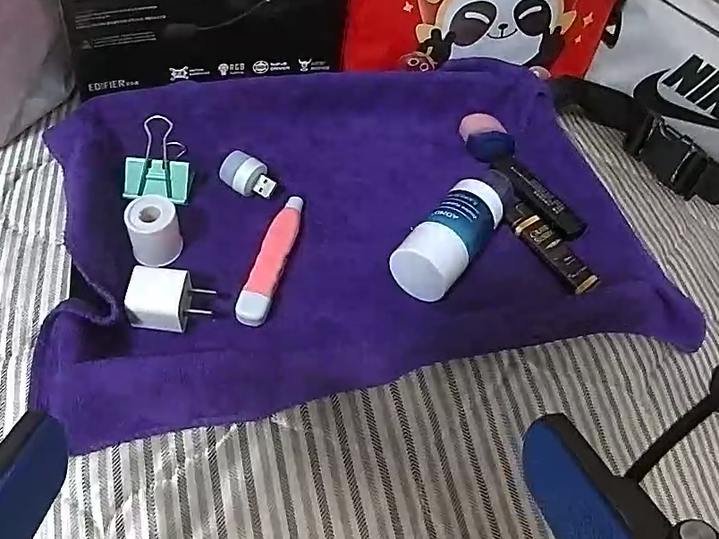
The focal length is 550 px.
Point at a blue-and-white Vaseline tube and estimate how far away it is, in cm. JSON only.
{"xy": [440, 247], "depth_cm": 28.2}
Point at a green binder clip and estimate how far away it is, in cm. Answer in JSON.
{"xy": [152, 174], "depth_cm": 32.9}
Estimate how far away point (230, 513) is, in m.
0.231
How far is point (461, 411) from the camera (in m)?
0.266
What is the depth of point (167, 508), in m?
0.230
